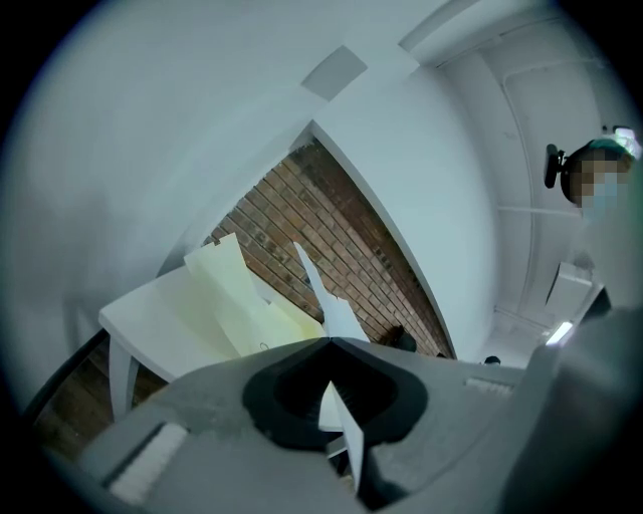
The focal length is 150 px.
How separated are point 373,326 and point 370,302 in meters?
0.21

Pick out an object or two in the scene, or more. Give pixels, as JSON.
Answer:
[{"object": "paper", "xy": [337, 314]}]

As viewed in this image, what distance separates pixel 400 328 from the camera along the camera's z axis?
3.384 feet

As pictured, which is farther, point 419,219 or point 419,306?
point 419,306

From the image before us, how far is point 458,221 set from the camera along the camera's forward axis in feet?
2.80

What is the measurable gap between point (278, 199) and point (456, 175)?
3.777 feet

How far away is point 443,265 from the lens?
90.1 cm

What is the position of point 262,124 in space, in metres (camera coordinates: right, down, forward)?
(-0.188, -0.408, 0.348)

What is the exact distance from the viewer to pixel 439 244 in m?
0.84

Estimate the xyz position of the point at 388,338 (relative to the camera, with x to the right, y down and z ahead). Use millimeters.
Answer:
(507, 636, 1089)

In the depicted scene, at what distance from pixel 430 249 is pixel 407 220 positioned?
279mm

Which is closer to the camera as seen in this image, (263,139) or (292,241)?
(263,139)

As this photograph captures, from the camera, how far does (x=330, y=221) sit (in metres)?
0.75

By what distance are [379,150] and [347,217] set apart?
366mm

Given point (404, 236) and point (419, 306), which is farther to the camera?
point (419, 306)

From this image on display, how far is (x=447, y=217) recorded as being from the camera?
807 millimetres

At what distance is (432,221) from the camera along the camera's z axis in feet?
2.54

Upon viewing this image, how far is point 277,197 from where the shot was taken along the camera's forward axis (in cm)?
65.3
